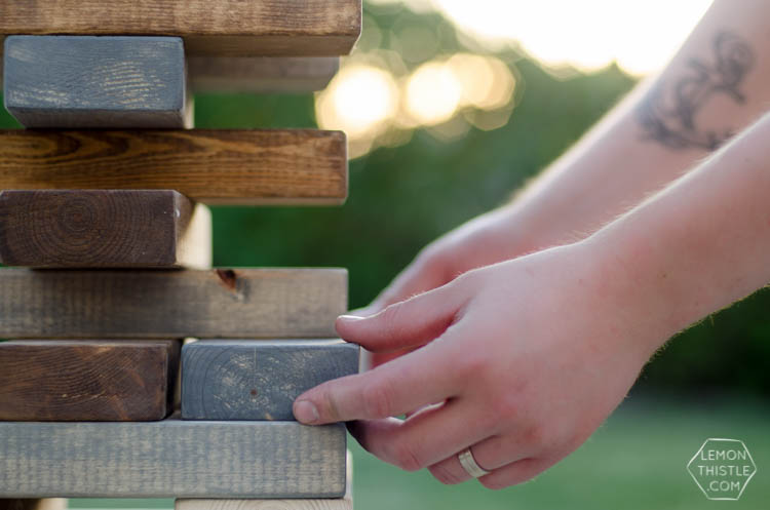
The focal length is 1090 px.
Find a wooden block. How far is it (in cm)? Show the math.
Position in the image: (95, 81)
Endpoints: (5, 77), (186, 85)
Apparent size = √((186 − 5)² + (85 − 77)²) = 181 px
Actual size ≈ 8.9 cm
Depth = focal length × actual size / apparent size = 1090 × 8.9 / 181 = 53.6 cm
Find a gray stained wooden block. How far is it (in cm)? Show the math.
Position in the image: (258, 375)
Endpoints: (182, 389), (356, 358)
Apparent size = √((356 − 182)² + (389 − 358)²) = 177 px
Actual size ≈ 8.7 cm
Depth = focal length × actual size / apparent size = 1090 × 8.7 / 177 = 53.6 cm
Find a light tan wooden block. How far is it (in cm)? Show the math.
Position in the image: (261, 74)
Endpoints: (189, 74), (336, 73)
Apparent size = √((336 − 189)² + (74 − 73)²) = 147 px
Actual size ≈ 8.9 cm
Depth = focal length × actual size / apparent size = 1090 × 8.9 / 147 = 66.0 cm
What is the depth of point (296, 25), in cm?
54.5
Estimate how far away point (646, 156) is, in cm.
76.9
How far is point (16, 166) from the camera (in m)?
0.570
